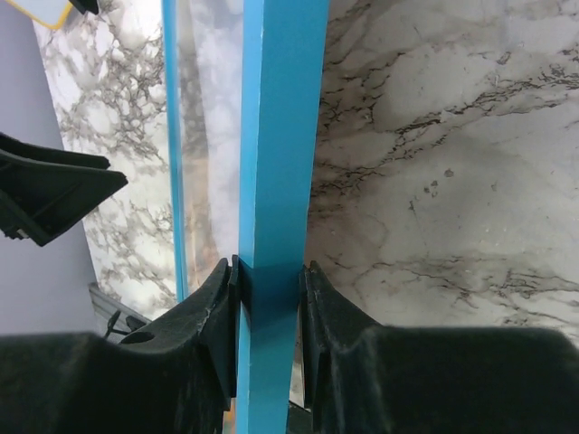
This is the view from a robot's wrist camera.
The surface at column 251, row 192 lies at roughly 12 cm from the camera.
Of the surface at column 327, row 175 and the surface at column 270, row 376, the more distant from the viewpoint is the surface at column 327, row 175.
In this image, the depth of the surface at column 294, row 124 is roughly 11 cm.
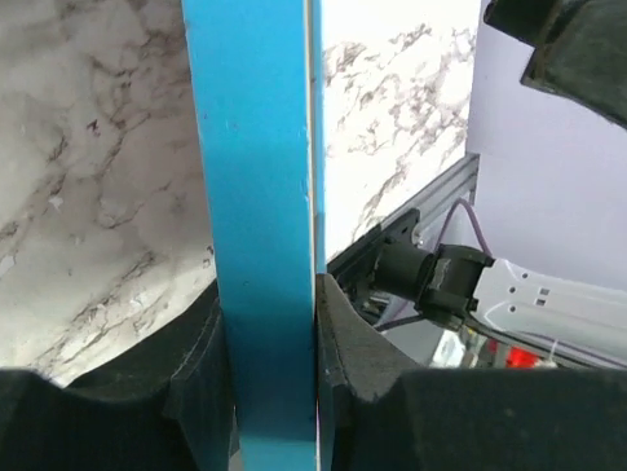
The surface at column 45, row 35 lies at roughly 24 cm from the camera.
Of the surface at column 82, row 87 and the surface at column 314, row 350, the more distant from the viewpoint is the surface at column 82, row 87.
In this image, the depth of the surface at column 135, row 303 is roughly 34 cm.
